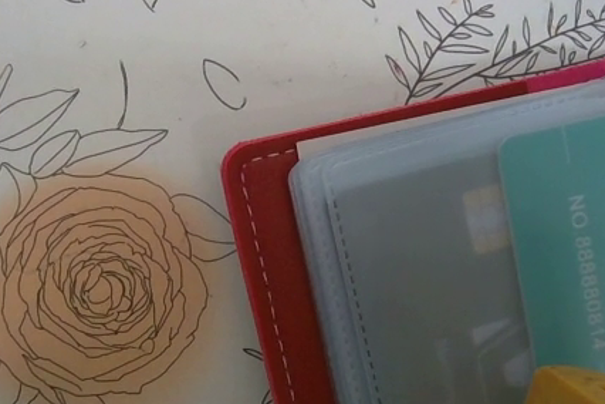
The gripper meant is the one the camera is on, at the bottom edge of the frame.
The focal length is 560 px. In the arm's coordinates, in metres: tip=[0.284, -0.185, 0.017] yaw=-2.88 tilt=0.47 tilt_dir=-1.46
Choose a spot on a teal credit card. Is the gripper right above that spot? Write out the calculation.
Teal credit card: at (604, 197)
Going straight down, the gripper lands at: (249, 380)
Offset right in the picture ≈ 0.060 m
Offset up in the picture ≈ 0.032 m
Picture right, in the arm's axes = (cos(yaw), sin(yaw)) = (cos(-2.88), sin(-2.88)) = (-0.966, -0.259)
Picture up, in the arm's axes = (-sin(yaw), cos(yaw)) = (0.259, -0.966)
Move = offset right * picture right + offset up * picture up = 0.060 * (-0.966, -0.259) + 0.032 * (0.259, -0.966) = (-0.050, -0.046) m
New position = tip + move = (0.284, -0.185) + (-0.050, -0.046) = (0.234, -0.231) m
Length of the move = sqrt((-0.050)^2 + (-0.046)^2) = 0.068 m
Lined up (within 0.02 m)? 0.068 >= 0.02, so no
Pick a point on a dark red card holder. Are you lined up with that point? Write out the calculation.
Dark red card holder: at (256, 165)
Going straight down, the gripper lands at: (249, 380)
Offset right in the picture ≈ 0.001 m
Offset up in the picture ≈ 0.039 m
Picture right, in the arm's axes = (cos(yaw), sin(yaw)) = (cos(-2.88), sin(-2.88)) = (-0.966, -0.259)
Picture up, in the arm's axes = (-sin(yaw), cos(yaw)) = (0.259, -0.966)
Move = offset right * picture right + offset up * picture up = 0.001 * (-0.966, -0.259) + 0.039 * (0.259, -0.966) = (0.009, -0.038) m
New position = tip + move = (0.284, -0.185) + (0.009, -0.038) = (0.293, -0.223) m
Length of the move = sqrt(0.009^2 + (-0.038)^2) = 0.039 m
Lined up (within 0.02 m)? 0.039 >= 0.02, so no
